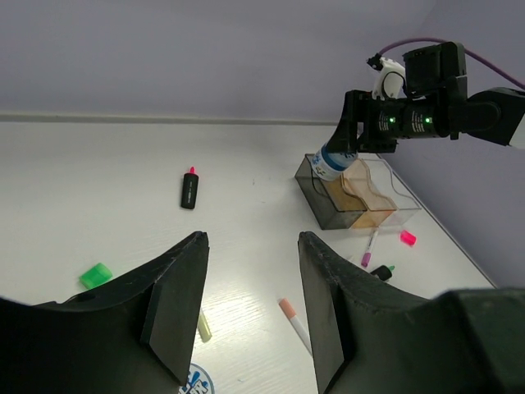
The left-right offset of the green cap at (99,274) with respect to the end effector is 20.5 centimeters to the left.
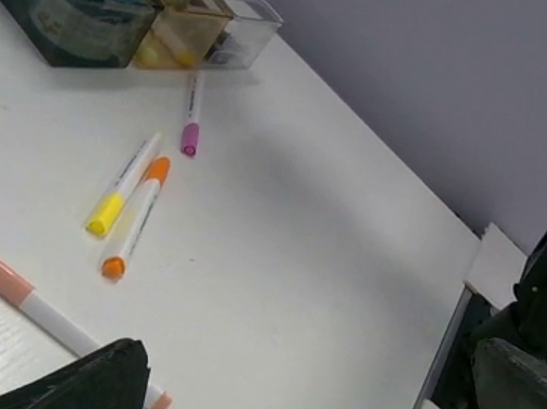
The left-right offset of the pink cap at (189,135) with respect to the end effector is 10.9 centimeters to the left.
